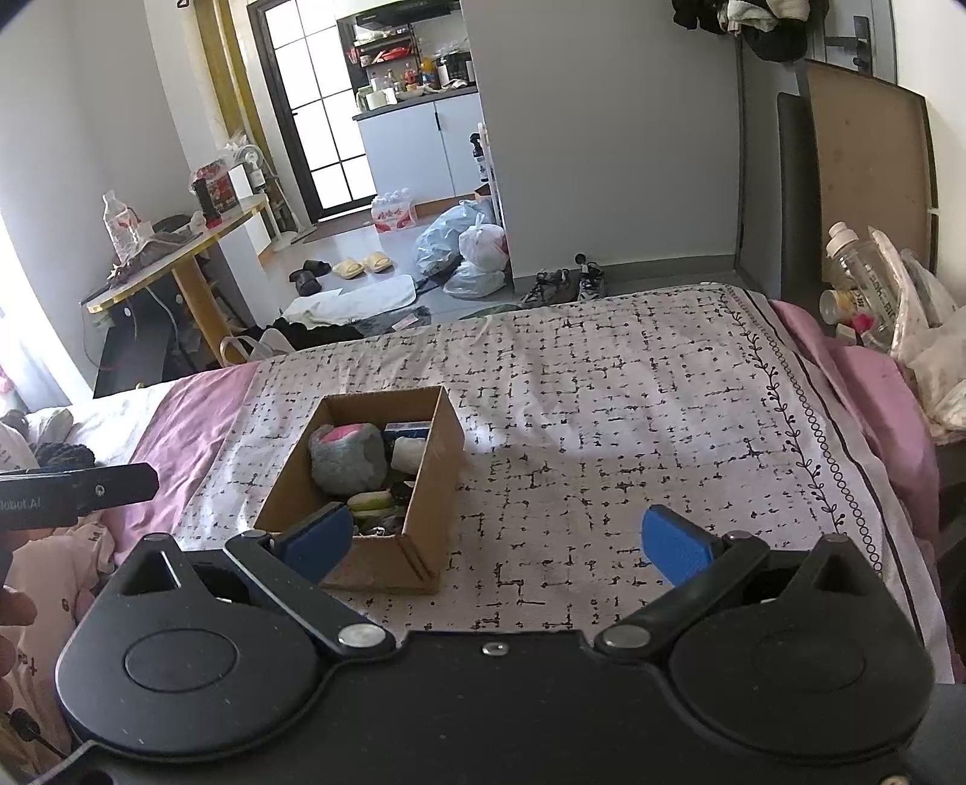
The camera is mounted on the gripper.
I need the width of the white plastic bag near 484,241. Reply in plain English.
It measures about 19.8 cm.
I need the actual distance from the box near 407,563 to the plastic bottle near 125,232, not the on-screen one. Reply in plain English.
They're about 110.5 cm apart.
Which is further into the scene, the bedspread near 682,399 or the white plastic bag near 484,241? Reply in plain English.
Probably the white plastic bag.
